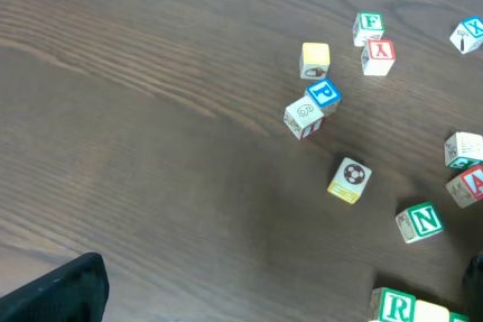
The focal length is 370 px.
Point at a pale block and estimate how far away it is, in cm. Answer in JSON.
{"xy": [473, 31], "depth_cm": 45.6}
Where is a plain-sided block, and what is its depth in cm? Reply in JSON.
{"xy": [353, 174], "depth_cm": 35.7}
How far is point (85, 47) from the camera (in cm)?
43.1
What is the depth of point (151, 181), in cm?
36.7
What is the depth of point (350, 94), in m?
0.434
